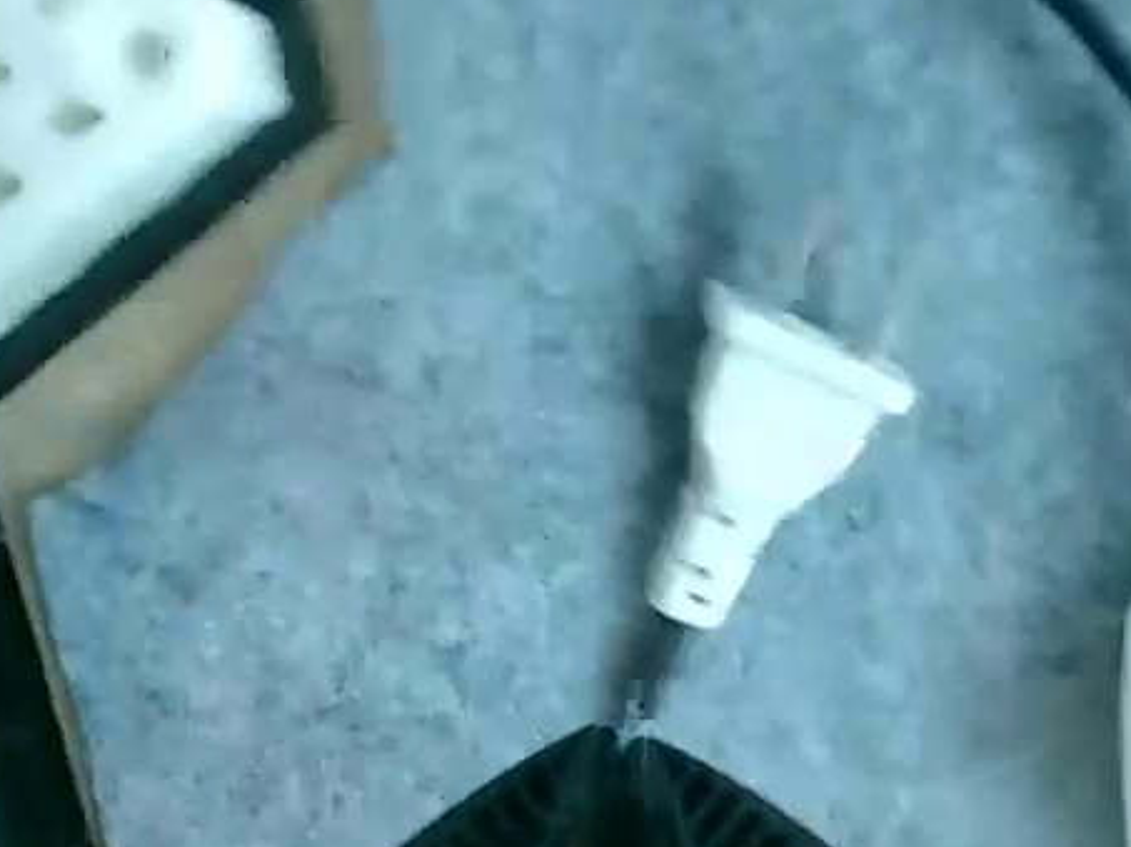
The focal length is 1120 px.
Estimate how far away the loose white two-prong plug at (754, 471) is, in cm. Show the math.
Actual span ≈ 3.9 cm
Edge pixels: (688, 625), (816, 329)
Span in the image = √((816 - 688)² + (625 - 329)²) = 322 px
Depth = focal length × actual span / span in the image = 1120 × 3.9 / 322 = 13.6 cm
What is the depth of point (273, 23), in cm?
11.7
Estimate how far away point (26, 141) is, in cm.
11.1
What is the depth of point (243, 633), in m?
0.139
